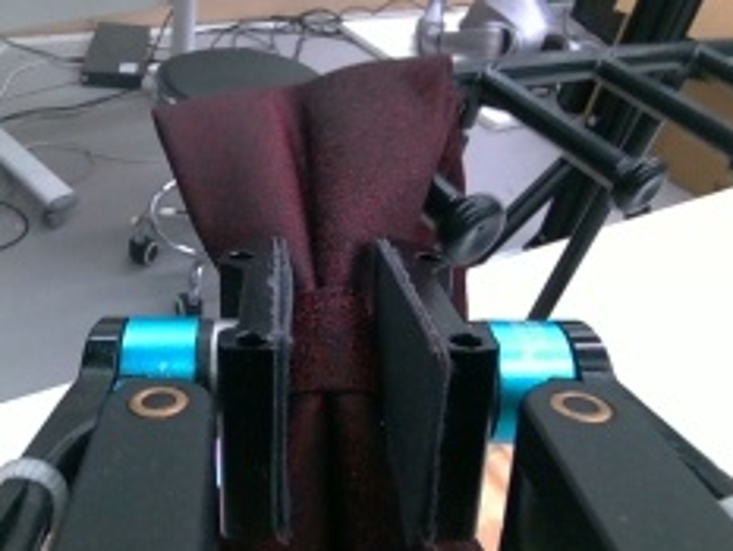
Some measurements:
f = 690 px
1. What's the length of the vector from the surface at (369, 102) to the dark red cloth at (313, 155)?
Close to 15 millimetres.
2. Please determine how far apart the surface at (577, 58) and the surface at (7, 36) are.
Around 2443 millimetres, point to point.
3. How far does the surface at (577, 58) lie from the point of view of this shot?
186 millimetres.
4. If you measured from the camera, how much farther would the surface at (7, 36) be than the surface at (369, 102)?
Roughly 2013 millimetres.
